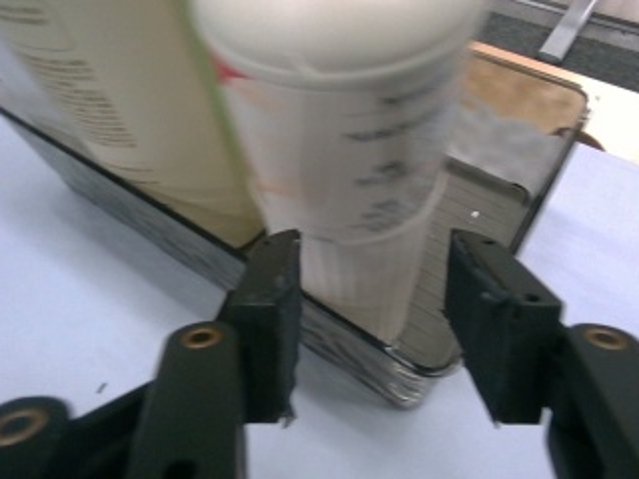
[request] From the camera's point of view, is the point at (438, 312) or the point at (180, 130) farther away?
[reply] the point at (438, 312)
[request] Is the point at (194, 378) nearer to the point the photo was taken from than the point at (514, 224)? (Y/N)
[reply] Y
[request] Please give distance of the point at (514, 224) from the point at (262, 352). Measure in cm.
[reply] 21.0 centimeters
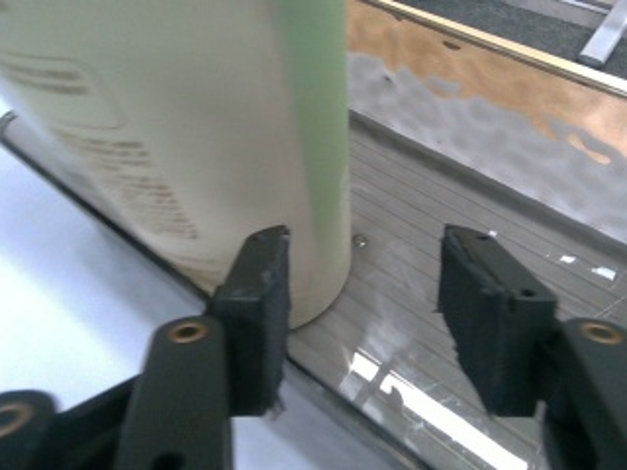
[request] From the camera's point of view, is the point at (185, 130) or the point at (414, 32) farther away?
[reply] the point at (414, 32)
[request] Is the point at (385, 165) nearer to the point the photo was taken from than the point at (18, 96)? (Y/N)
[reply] N
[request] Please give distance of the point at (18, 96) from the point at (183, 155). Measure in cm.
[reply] 3.1 centimeters
